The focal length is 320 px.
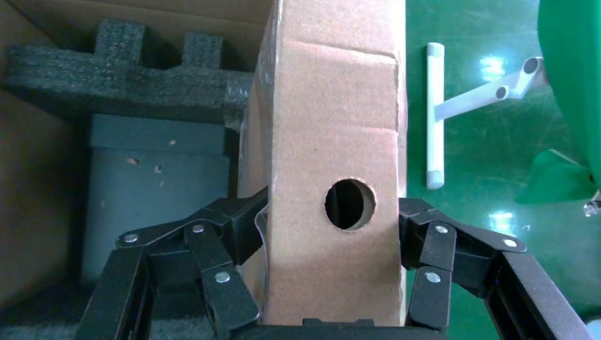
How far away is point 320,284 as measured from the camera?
111mm

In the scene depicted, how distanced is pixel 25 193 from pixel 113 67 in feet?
0.573

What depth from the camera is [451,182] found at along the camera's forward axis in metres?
1.255

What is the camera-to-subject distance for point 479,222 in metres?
1.285

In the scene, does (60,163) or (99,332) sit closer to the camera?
(99,332)

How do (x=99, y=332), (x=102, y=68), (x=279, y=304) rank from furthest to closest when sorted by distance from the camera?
(x=102, y=68), (x=279, y=304), (x=99, y=332)

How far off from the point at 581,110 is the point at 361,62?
2.359 ft

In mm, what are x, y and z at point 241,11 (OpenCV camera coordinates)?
(-65, -177, 359)

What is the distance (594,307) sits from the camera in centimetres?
141.9

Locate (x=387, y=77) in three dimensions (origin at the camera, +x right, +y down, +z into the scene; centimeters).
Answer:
(3.3, -3.5, 12.3)

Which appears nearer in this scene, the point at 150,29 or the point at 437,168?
the point at 150,29

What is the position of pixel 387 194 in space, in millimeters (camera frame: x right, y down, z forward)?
(33, 9, 119)

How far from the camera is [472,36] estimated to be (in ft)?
4.235

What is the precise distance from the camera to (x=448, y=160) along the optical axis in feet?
4.109

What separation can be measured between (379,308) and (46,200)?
17.22 inches

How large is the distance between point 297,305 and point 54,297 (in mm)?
407

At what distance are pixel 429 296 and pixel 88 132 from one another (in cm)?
44.1

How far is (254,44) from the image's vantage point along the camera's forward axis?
40.1 cm

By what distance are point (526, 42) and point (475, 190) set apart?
2.244 ft

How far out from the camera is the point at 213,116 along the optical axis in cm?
39.7

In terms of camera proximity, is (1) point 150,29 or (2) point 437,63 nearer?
(1) point 150,29

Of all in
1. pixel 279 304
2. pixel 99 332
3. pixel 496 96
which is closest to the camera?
pixel 99 332

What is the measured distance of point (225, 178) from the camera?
0.449m
